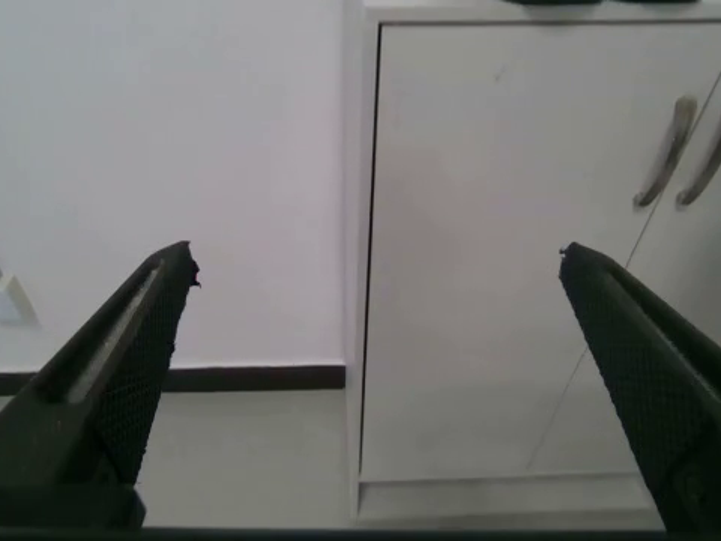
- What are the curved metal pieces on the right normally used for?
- Pulling doors open
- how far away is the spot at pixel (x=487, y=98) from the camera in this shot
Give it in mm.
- 306 mm
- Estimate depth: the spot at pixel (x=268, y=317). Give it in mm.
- 731 mm
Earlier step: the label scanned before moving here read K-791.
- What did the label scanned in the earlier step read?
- K-791
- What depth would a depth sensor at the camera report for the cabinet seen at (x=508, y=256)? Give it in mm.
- 392 mm
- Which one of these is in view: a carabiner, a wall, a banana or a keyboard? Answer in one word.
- Wall
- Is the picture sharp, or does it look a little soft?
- The picture looks a little soft, with fine detail slightly blurred.
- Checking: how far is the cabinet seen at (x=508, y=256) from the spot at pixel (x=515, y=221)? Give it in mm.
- 33 mm
